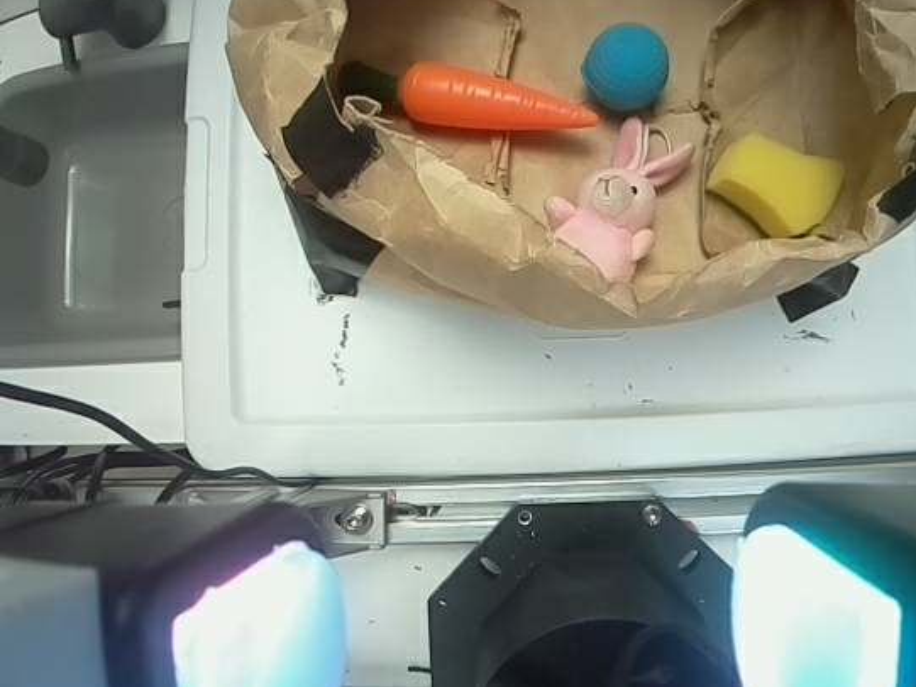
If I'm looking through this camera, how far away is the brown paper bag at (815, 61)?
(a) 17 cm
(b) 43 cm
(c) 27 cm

(c)

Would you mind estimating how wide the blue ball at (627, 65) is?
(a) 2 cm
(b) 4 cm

(b)

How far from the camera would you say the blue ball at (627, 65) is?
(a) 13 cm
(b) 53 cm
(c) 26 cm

(c)

